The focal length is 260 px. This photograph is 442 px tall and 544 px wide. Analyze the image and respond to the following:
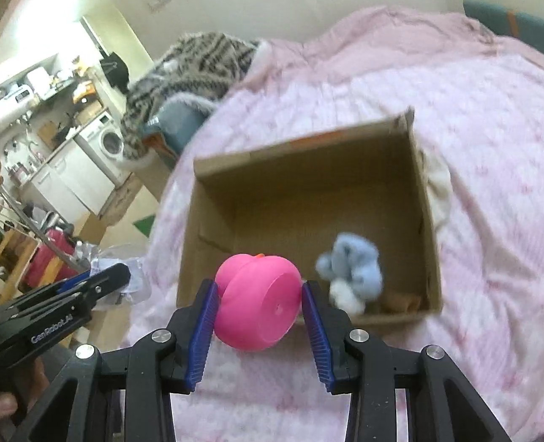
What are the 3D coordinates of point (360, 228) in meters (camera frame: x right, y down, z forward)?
(0.115, 0.010, 0.325)

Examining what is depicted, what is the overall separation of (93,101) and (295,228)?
128.76 inches

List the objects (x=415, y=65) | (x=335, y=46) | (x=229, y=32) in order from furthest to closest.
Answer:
(x=229, y=32) → (x=335, y=46) → (x=415, y=65)

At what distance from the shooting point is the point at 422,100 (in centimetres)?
51.7

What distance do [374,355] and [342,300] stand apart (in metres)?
0.184

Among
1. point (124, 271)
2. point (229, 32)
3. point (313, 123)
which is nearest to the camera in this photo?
point (124, 271)

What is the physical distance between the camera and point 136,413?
42 millimetres

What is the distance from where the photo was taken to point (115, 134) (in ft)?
8.524

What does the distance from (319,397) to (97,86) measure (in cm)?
350.6

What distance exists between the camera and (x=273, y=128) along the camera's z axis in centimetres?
68.1

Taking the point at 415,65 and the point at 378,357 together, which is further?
the point at 415,65

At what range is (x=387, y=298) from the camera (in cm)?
26.8

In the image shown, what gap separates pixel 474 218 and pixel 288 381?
1.074 feet

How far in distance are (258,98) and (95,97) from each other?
2.765 m

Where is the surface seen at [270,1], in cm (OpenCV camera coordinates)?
(1.2, -138.8, 120.4)

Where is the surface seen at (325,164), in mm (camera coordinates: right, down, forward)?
(64, -69, 306)

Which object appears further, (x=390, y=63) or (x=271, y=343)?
(x=390, y=63)

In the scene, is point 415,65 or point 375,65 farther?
point 375,65

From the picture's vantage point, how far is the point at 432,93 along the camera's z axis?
524mm

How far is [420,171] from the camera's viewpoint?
0.215 m

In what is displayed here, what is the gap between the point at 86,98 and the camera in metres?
2.255

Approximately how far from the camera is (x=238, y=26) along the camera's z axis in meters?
1.344

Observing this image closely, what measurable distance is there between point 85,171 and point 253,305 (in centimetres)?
293.3
